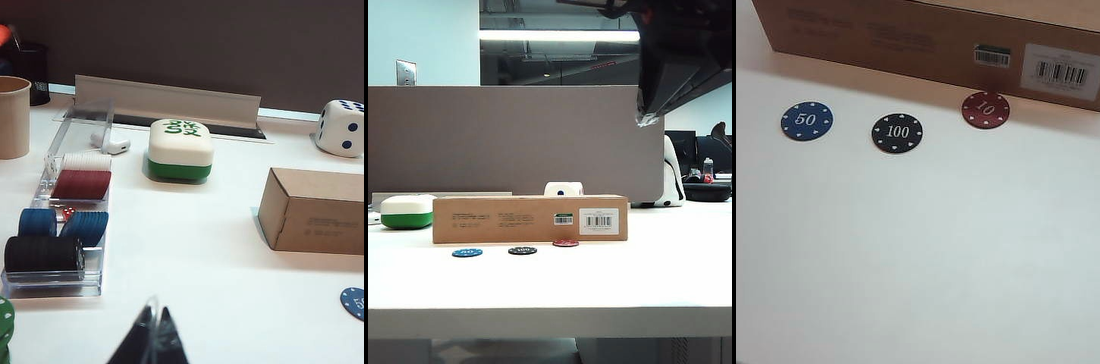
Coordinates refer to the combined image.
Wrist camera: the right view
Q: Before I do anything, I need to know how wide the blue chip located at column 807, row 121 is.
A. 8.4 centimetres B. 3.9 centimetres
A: B. 3.9 centimetres
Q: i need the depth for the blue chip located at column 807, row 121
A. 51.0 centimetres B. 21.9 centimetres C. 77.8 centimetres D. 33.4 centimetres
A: D. 33.4 centimetres
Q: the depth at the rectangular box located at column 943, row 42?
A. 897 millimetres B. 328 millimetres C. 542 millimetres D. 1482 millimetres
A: B. 328 millimetres
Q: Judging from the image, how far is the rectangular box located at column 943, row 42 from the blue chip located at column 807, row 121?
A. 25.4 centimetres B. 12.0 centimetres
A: B. 12.0 centimetres
